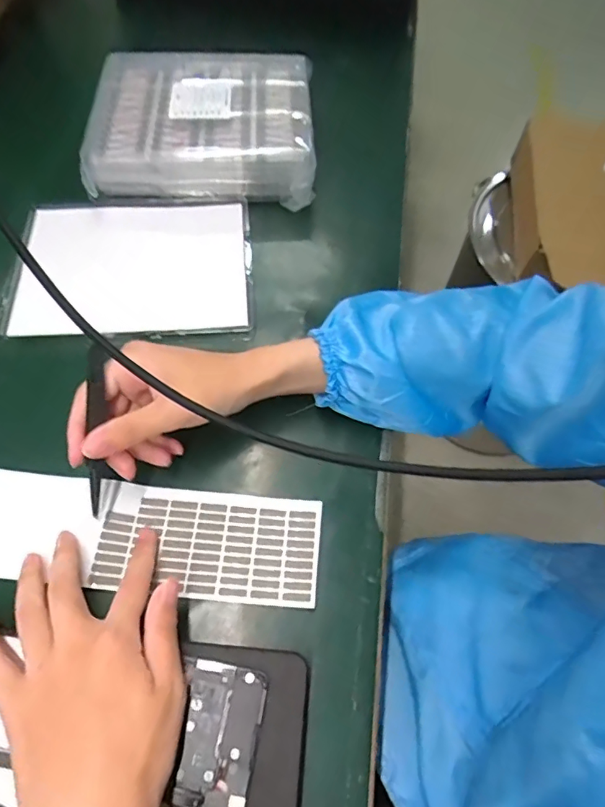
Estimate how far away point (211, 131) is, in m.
0.48
